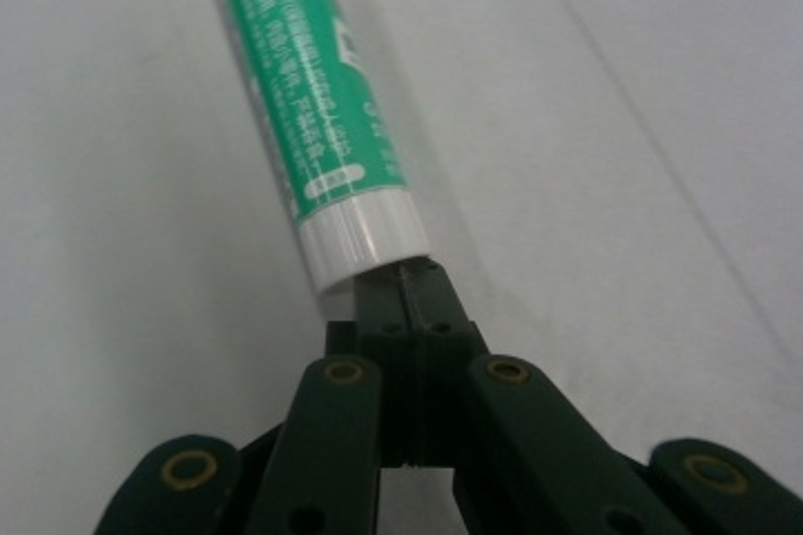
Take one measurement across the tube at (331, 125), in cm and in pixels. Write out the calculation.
Actual size ≈ 2.7 cm
Edge pixels: (267, 148), (377, 110)
Apparent size = √((377 − 267)² + (148 − 110)²) = 116 px
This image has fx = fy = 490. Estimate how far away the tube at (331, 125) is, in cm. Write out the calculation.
Distance = focal length × actual size / apparent size = 490 × 2.7 / 116 = 11.4 cm
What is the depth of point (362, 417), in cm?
6.2
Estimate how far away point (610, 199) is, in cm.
10.8
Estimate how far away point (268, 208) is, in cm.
11.9
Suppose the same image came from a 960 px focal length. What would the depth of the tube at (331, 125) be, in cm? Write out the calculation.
Distance = focal length × actual size / apparent size = 960 × 2.7 / 116 = 22.3 cm
